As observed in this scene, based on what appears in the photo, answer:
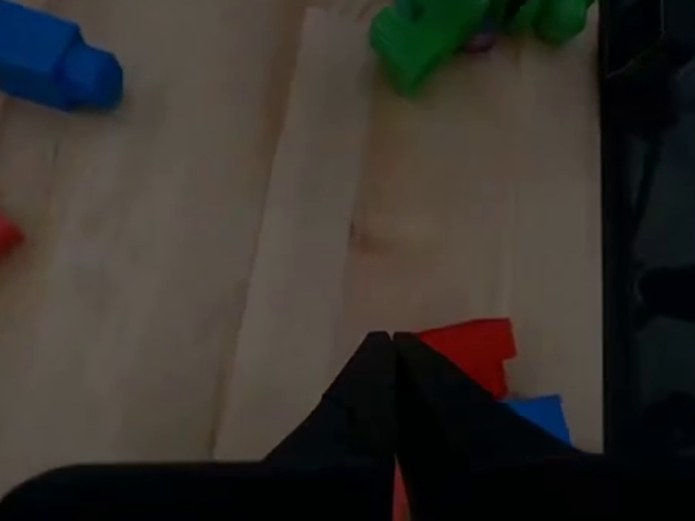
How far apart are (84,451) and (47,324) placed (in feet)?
0.199

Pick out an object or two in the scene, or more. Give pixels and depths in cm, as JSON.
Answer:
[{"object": "red block", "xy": [467, 354], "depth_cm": 23.3}]

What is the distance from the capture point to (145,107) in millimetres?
269

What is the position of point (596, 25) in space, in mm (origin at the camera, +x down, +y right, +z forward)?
(-161, 171, 343)

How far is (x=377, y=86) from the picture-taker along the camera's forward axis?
0.299 meters

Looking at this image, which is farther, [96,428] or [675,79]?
[675,79]

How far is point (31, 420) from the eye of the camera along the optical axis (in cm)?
22.1

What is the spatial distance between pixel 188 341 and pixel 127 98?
5.32 inches

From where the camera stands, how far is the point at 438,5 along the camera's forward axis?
0.274 meters

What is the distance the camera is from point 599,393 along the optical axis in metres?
0.273

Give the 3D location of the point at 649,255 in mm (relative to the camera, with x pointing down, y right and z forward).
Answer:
(-3, 182, 301)

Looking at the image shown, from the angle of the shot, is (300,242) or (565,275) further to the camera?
(565,275)

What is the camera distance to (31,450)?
0.716 feet

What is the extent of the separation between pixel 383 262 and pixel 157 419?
13.5 cm

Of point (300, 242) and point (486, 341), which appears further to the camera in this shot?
point (300, 242)

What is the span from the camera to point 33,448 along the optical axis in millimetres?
218

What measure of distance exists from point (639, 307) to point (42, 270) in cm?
32.1

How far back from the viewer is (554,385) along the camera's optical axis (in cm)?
27.0
